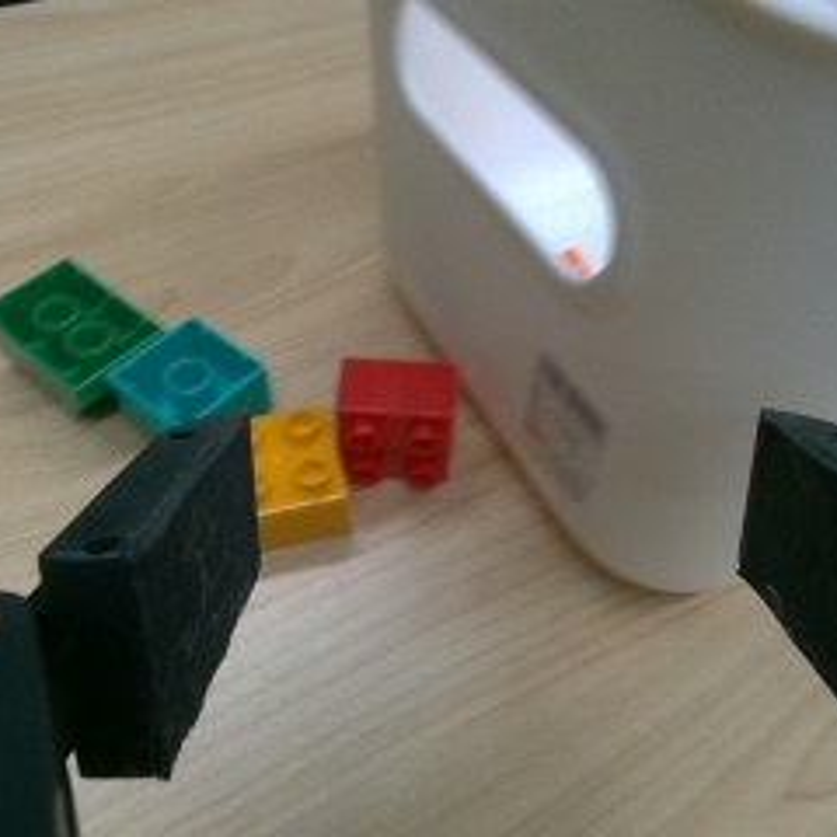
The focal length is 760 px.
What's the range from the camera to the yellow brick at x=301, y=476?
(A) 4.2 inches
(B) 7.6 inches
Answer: B
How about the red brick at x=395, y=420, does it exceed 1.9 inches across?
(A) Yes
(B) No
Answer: B
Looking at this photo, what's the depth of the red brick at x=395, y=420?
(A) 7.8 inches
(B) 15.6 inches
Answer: A
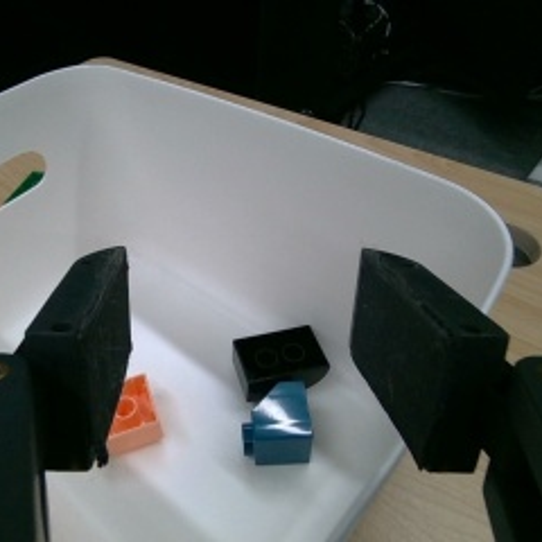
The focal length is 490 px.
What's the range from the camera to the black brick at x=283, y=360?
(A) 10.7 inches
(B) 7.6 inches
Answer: A
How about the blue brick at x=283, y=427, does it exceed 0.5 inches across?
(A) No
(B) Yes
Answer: B
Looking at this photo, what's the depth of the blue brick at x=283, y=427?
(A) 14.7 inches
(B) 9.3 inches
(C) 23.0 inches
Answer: B
